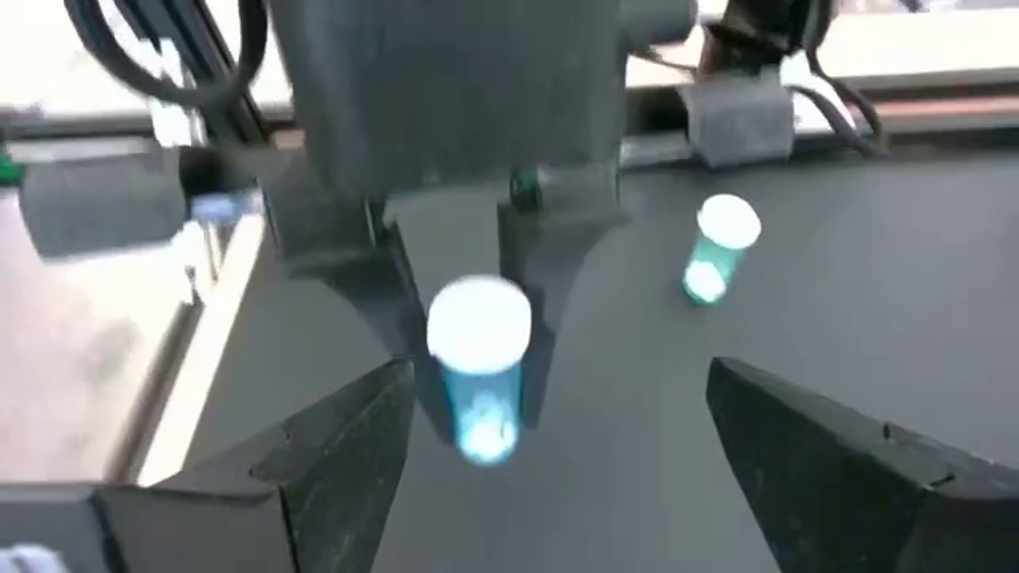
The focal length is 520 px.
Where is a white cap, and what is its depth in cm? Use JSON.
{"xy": [480, 312], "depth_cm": 12.8}
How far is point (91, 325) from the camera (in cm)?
31.0
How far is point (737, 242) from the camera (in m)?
0.256
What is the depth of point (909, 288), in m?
0.304
